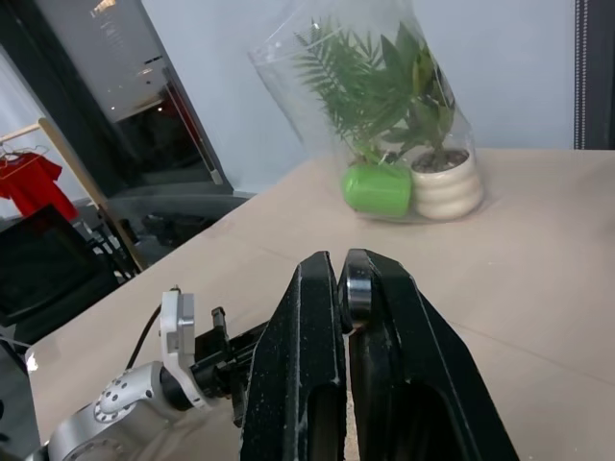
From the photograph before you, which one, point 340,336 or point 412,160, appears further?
point 412,160

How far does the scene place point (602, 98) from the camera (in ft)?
2.083

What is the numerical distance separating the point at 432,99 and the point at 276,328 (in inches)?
16.81

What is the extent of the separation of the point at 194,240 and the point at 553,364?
656 mm

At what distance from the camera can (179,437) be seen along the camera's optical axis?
374mm

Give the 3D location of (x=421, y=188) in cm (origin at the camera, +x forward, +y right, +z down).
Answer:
(50.0, 15.8, -5.4)

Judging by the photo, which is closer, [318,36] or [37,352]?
[318,36]

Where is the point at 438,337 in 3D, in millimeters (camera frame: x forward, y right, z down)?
(64, 23, 18)

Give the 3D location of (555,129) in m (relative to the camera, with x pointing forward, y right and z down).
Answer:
(0.692, 0.470, -0.186)

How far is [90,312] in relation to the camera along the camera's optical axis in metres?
0.697

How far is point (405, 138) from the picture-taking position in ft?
1.510

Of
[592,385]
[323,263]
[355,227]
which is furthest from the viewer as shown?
[355,227]

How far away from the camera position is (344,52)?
412 mm

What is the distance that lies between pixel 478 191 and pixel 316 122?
8.95 inches

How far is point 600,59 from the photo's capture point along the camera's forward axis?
0.612 metres

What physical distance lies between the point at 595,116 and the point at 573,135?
0.043m

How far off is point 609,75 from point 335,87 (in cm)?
50.7

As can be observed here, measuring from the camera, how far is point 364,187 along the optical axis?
50.6 centimetres

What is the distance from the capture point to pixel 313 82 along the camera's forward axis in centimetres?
44.6

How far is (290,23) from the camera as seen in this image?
40.7cm

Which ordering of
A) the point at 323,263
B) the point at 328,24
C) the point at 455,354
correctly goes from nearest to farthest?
the point at 455,354 → the point at 323,263 → the point at 328,24

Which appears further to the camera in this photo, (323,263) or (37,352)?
(37,352)

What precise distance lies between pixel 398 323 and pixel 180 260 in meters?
0.721
